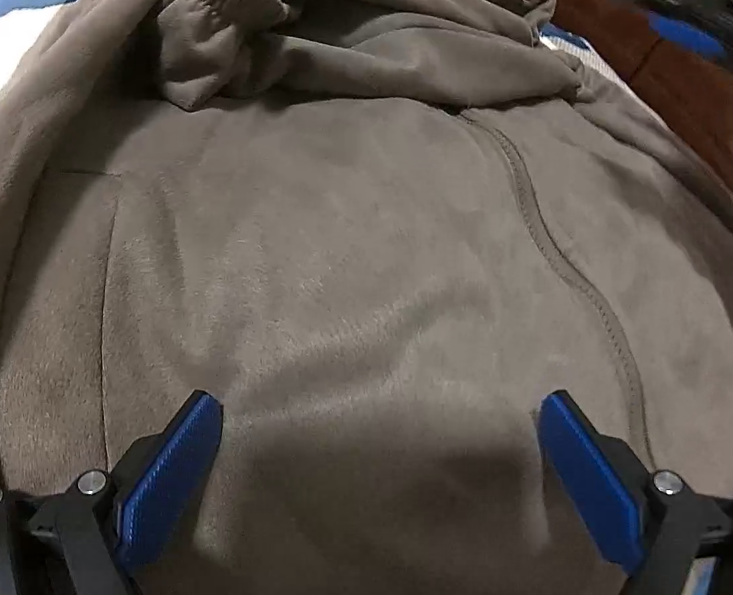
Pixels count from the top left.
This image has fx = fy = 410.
depth gap the large taupe hoodie near (x=349, y=260) vs pixel (x=690, y=509): 7.5 cm
depth gap pixel (x=574, y=9) vs pixel (x=146, y=13): 58.3 cm
depth gap pixel (x=439, y=232) vs pixel (x=221, y=263): 2.7 cm
measured depth of pixel (x=692, y=448): 11.8 cm
distance camera to pixel (x=526, y=519): 9.9 cm
